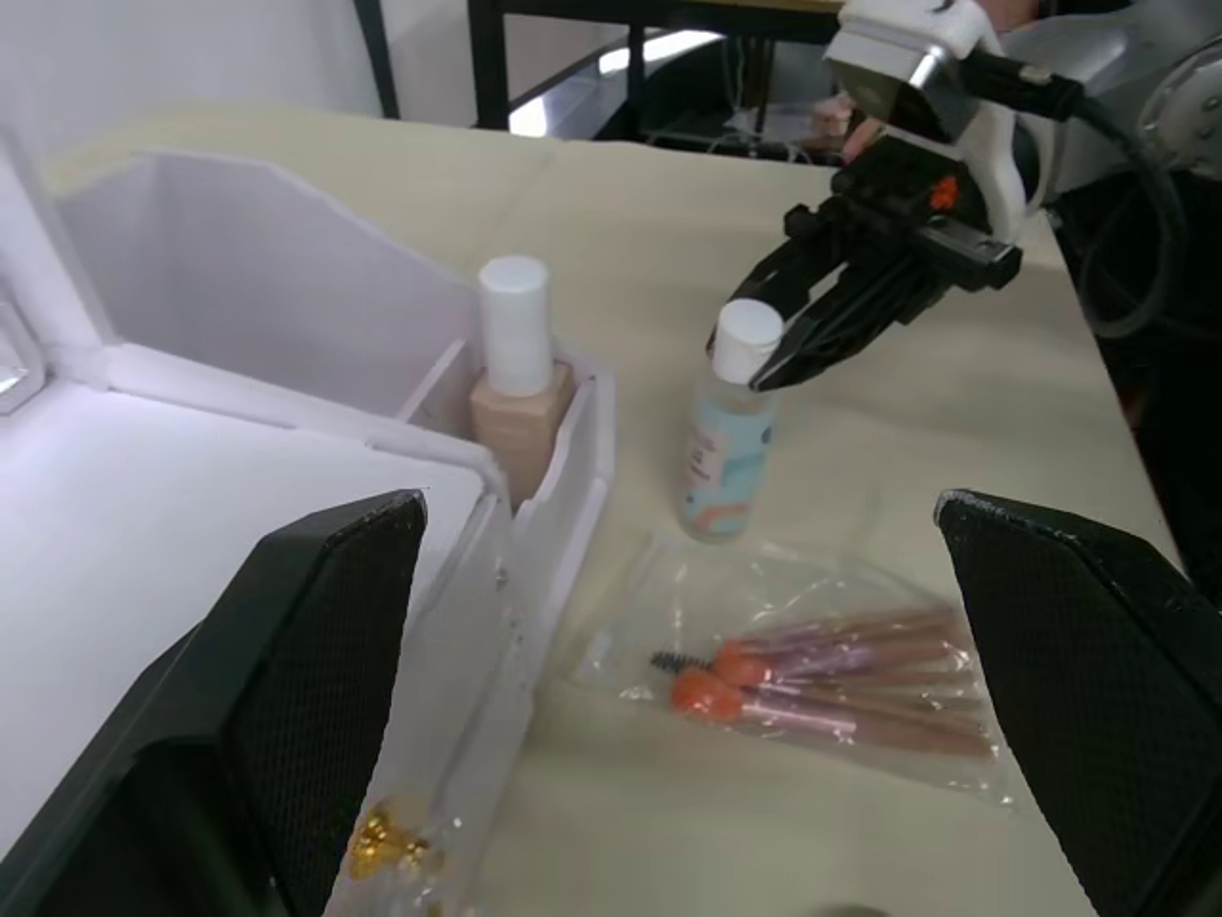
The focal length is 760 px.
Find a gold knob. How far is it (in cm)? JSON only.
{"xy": [388, 841], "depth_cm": 14.2}
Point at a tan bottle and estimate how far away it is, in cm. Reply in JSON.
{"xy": [524, 390], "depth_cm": 26.3}
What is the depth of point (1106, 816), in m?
0.07
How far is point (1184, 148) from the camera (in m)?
0.29
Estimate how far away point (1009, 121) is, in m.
0.25
